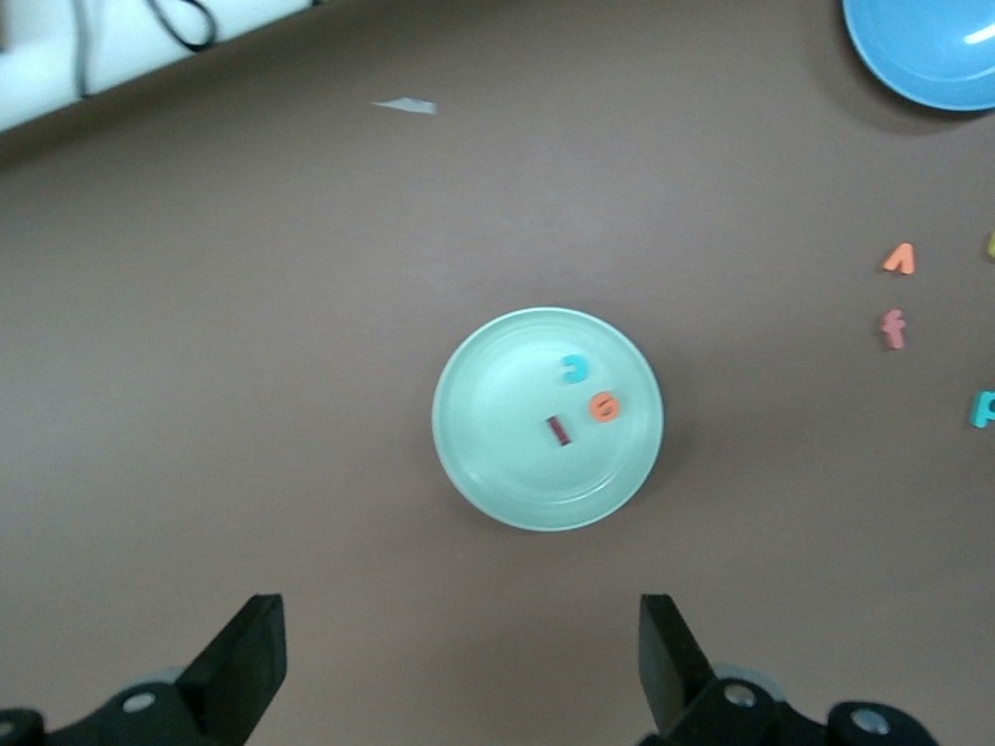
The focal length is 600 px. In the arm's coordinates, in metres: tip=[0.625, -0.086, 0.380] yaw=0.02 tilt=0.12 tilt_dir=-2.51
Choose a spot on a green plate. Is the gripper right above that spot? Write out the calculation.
Green plate: at (537, 473)
Where the gripper would land: (533, 381)
Gap right in the image ≈ 0.001 m
Gap up in the image ≈ -0.084 m
Image right, in the arm's axes = (cos(yaw), sin(yaw)) = (cos(0.02), sin(0.02)) = (1.000, 0.020)
Image up, in the arm's axes = (-sin(yaw), cos(yaw)) = (-0.020, 1.000)
Move = gap right × image right + gap up × image up = 0.001 × (1.000, 0.020) + (-0.084) × (-0.020, 1.000) = (0.003, -0.084) m
Goal = tip + move = (0.625, -0.086) + (0.003, -0.084) = (0.628, -0.170) m
Distance to move = √(0.003² + (-0.084)²) = 0.084 m
Lined up (within 0.02 m)? 0.084 ≥ 0.02, so no
